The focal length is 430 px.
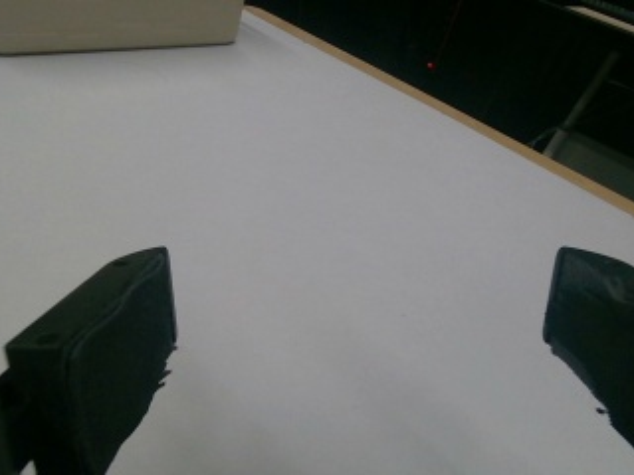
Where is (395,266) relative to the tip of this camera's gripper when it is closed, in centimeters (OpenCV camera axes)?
(3.3, 0.9, 12.6)

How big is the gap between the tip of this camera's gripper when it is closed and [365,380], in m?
0.083

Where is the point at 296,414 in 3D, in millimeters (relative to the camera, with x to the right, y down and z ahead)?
(-8, 65, 158)

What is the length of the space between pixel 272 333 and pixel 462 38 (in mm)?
1928

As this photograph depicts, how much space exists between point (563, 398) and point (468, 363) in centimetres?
4.6

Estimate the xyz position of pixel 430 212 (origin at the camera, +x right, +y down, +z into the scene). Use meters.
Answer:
(0.077, -0.017, 0.291)

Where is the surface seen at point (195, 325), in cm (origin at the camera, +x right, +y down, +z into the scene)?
(-5.0, 3.6, 17.7)

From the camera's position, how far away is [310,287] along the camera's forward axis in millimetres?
209

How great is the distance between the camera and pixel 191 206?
9.19 inches

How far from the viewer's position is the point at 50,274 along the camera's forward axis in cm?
17.8

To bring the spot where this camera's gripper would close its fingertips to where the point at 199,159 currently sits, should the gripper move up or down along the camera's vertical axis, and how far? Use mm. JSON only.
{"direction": "up", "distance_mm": 55}

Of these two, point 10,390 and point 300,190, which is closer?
point 10,390

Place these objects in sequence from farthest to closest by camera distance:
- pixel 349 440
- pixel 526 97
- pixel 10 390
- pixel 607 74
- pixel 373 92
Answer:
pixel 526 97 → pixel 607 74 → pixel 373 92 → pixel 349 440 → pixel 10 390

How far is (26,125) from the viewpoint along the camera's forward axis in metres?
0.253

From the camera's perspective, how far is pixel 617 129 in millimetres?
1457

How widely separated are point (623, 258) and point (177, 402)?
1.042ft

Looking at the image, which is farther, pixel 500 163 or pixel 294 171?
pixel 500 163

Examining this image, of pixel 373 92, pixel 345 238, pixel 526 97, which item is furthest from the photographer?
pixel 526 97

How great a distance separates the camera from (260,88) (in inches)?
15.04

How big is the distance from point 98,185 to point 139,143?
0.050m

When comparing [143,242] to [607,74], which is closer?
[143,242]

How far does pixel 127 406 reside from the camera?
0.073 metres

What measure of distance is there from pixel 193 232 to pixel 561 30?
1111 mm

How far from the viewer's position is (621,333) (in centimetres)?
7.3

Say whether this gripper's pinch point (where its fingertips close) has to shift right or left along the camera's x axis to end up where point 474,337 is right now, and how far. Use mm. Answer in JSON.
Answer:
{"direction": "right", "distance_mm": 67}

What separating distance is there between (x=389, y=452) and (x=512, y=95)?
1723 millimetres

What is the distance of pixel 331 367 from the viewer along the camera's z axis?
178mm
